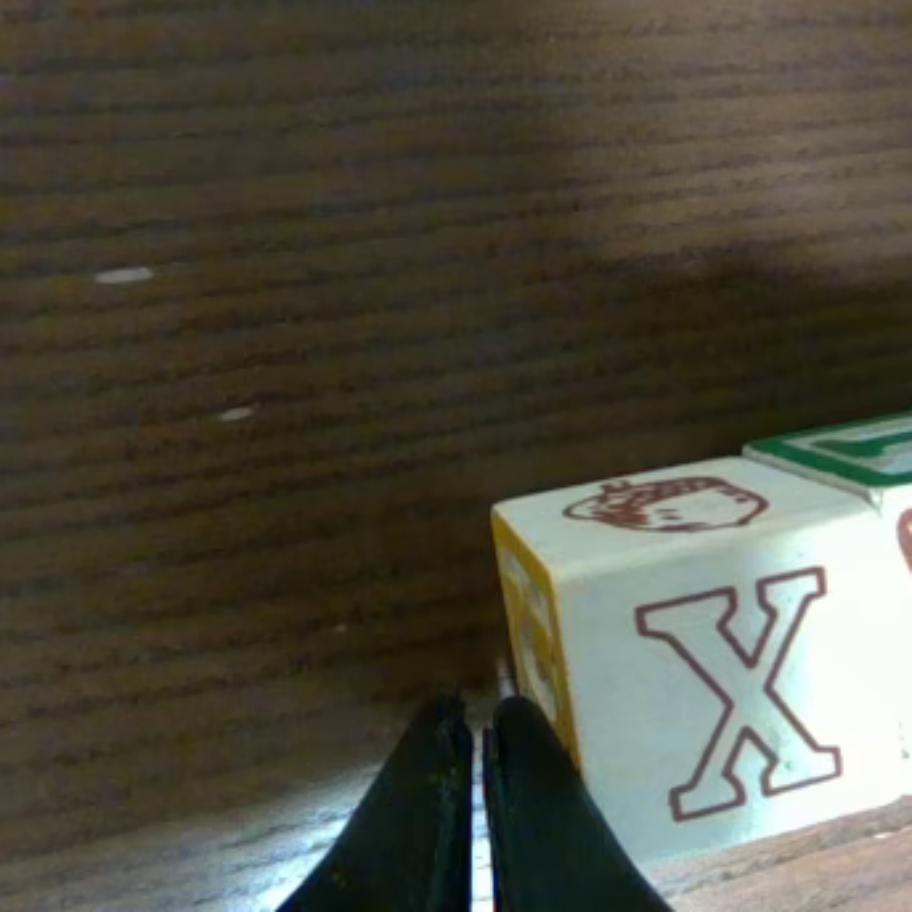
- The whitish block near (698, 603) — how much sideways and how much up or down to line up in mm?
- 21 millimeters right and 24 millimeters up
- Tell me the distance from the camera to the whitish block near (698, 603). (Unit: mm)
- 79 millimeters
